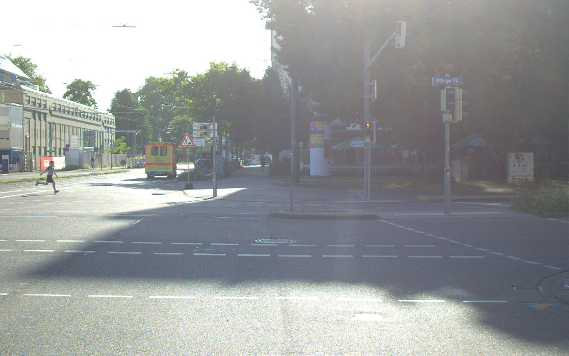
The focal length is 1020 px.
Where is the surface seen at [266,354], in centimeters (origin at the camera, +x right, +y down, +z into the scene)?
(-13, 146, 829)

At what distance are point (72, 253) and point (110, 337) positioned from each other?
742cm

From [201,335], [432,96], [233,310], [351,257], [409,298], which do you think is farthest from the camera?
[432,96]

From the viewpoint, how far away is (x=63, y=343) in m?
8.58

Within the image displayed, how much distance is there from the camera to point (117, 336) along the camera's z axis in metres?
8.97

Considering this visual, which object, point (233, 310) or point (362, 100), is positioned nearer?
point (233, 310)

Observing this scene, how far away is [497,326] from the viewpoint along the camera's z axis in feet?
32.4

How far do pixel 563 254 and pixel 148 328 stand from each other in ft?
31.4

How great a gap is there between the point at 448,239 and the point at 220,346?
37.1 ft

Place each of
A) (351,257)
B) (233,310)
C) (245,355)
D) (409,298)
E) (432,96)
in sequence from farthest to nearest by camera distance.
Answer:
(432,96) → (351,257) → (409,298) → (233,310) → (245,355)

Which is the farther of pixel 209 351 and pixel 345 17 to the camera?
pixel 345 17

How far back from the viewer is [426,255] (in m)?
16.7

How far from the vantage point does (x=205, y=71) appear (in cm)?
7858

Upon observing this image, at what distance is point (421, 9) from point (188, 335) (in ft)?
124

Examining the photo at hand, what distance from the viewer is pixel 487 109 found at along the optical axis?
43.4 meters

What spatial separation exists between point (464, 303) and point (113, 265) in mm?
5498

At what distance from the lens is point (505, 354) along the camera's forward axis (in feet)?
27.8

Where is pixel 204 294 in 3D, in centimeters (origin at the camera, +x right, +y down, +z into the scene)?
(-90, 139, 1183)

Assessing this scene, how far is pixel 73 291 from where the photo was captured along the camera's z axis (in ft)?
38.8

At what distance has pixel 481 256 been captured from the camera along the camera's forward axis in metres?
16.7

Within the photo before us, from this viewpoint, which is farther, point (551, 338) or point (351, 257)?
point (351, 257)

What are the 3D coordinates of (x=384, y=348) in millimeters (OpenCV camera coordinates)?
(870, 1476, 8684)

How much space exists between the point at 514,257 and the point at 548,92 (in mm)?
28734
